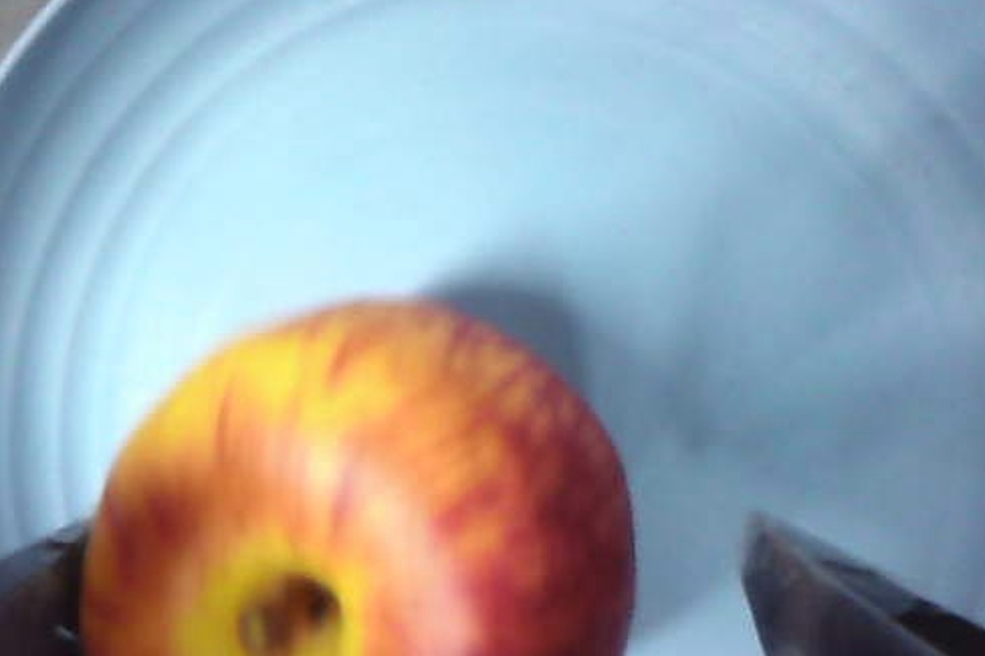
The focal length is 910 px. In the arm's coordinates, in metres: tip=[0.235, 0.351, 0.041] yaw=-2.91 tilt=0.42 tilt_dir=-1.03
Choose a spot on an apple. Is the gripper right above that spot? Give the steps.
Apple: pixel (358, 586)
Where the gripper would land: (432, 538)
Error right in the image ~ -0.003 m
Error up in the image ~ 0.002 m
Image right, in the arm's axes = (cos(yaw), sin(yaw)) = (cos(-2.91), sin(-2.91)) = (-0.973, -0.230)
Image up, in the arm's axes = (-sin(yaw), cos(yaw)) = (0.230, -0.973)
Move = error right * image right + error up * image up = -0.003 * (-0.973, -0.230) + 0.002 * (0.230, -0.973) = (0.003, -0.001) m
Target = tip + move = (0.235, 0.351) + (0.003, -0.001) = (0.238, 0.350) m
Length of the move = sqrt(0.003**2 + (-0.001)**2) = 0.003 m
Lined up (within 0.02 m)? 0.003 < 0.02, so yes
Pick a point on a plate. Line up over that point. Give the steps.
Plate: pixel (725, 138)
Where the gripper would land: (432, 538)
Error right in the image ~ 0.045 m
Error up in the image ~ 0.063 m
Image right, in the arm's axes = (cos(yaw), sin(yaw)) = (cos(-2.91), sin(-2.91)) = (-0.973, -0.230)
Image up, in the arm's axes = (-sin(yaw), cos(yaw)) = (0.230, -0.973)
Move = error right * image right + error up * image up = 0.045 * (-0.973, -0.230) + 0.063 * (0.230, -0.973) = (-0.029, -0.072) m
Target = tip + move = (0.235, 0.351) + (-0.029, -0.072) = (0.206, 0.279) m
Length of the move = sqrt((-0.029)**2 + (-0.072)**2) = 0.078 m
Lined up before the move (within 0.02 m)? 0.078 >= 0.02, so no
